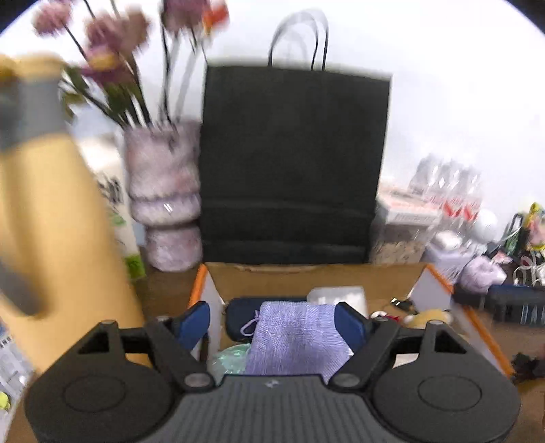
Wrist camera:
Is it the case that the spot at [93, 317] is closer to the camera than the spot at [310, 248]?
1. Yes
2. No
1
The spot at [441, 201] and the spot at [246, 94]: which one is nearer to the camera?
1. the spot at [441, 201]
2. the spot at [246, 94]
2
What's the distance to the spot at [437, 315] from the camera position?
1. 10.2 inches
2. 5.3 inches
1
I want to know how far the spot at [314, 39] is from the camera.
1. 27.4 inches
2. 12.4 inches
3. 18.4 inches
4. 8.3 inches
2
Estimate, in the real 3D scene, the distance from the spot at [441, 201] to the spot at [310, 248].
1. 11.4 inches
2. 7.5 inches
1
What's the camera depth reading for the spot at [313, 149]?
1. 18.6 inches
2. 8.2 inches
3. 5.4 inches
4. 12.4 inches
4
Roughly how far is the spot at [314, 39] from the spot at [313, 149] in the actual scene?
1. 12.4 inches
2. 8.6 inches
2
